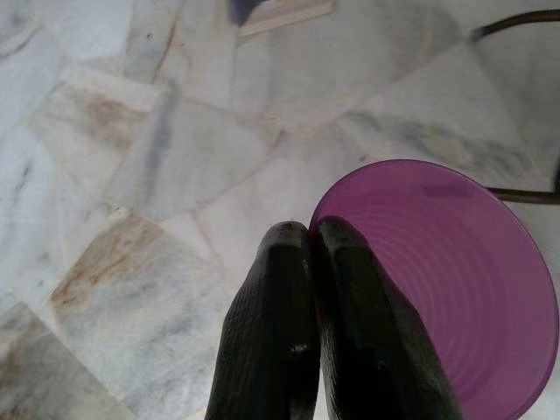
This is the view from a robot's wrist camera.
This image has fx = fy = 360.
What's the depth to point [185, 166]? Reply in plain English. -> The depth of point [185, 166] is 0.856 m.
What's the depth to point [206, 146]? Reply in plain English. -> The depth of point [206, 146] is 0.862 m.
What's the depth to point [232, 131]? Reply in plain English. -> The depth of point [232, 131] is 0.862 m.
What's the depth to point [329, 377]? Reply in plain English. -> The depth of point [329, 377] is 0.067 m.
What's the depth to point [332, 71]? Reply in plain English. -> The depth of point [332, 71] is 0.870 m.
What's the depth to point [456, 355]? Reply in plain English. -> The depth of point [456, 355] is 0.113 m.
